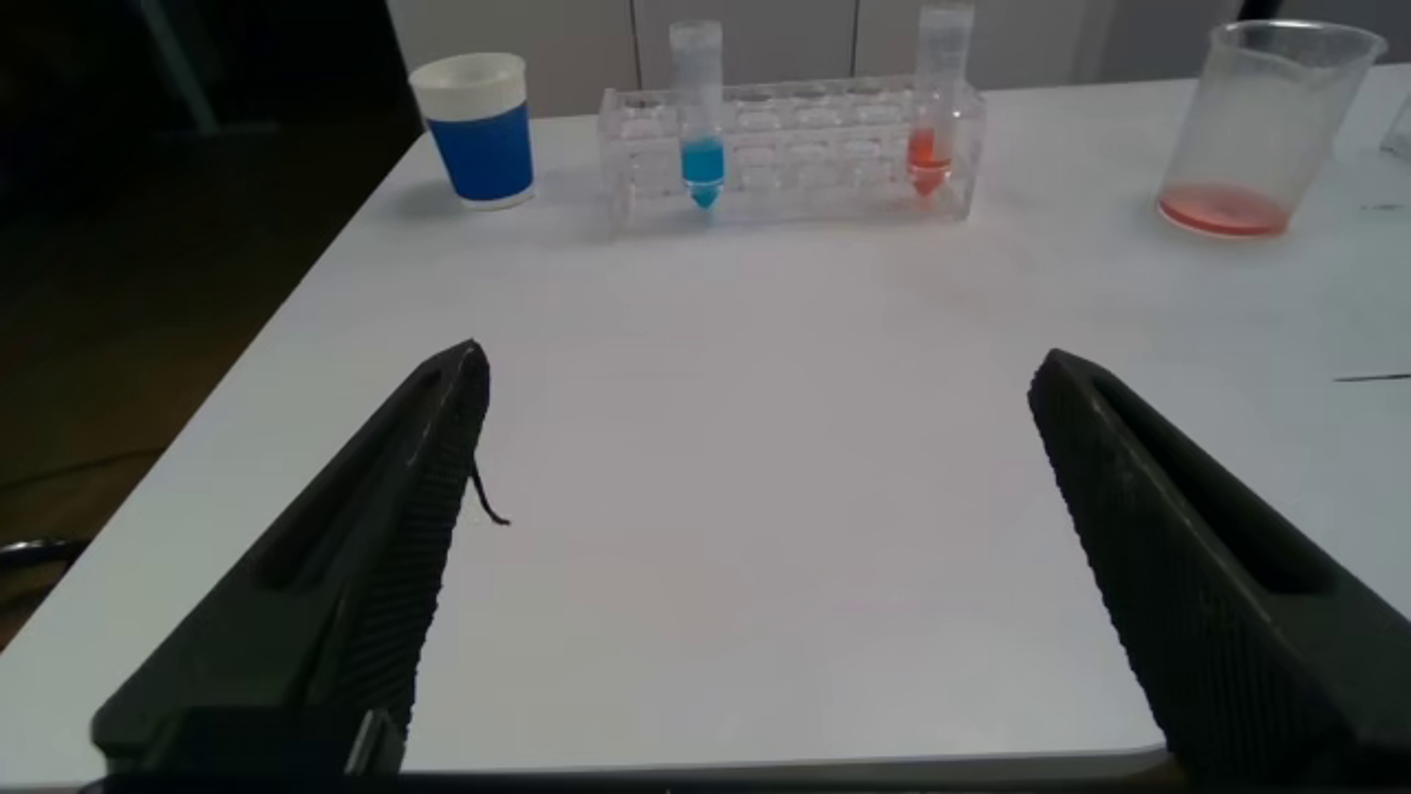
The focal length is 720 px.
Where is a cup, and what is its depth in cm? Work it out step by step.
Location: (468, 87)
Edges: (466, 56), (478, 208)
Size in pixels = sqrt((478 - 466)^2 + (208 - 56)^2) = 152 px
Physical size: about 10.5 cm
Distance from the camera = focal length * physical size / size in pixels = 720 * 10.5 / 152 = 49.7 cm
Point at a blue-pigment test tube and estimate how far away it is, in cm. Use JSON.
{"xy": [693, 34], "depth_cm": 41.4}
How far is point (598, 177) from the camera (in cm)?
55.7
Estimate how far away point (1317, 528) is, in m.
0.267
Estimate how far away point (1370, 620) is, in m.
0.065
